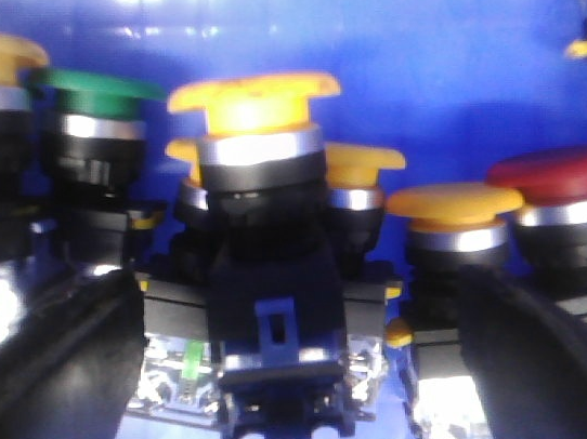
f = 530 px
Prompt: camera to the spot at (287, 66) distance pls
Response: Estimated at 17 cm.

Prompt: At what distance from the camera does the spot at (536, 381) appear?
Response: Approximately 8 cm.

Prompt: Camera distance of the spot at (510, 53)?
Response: About 17 cm from the camera.

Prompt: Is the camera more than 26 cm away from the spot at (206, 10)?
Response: no

